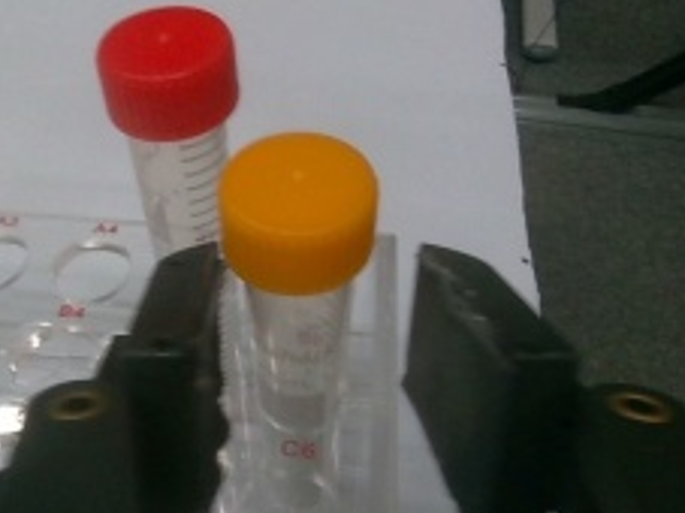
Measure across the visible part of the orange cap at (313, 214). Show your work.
True size ≈ 1.9 cm
Edge pixels: (221, 214), (375, 214)
Size in pixels = 375 - 221 = 154 px
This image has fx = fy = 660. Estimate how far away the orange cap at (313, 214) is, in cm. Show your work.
Distance from the camera = focal length · true size / size in pixels = 660 · 1.9 / 154 = 8.1 cm
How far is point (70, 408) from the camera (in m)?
0.070
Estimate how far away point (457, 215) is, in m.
0.249
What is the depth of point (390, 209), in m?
0.251
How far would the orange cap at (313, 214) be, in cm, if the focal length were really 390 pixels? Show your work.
Distance from the camera = focal length · true size / size in pixels = 390 · 1.9 / 154 = 4.8 cm
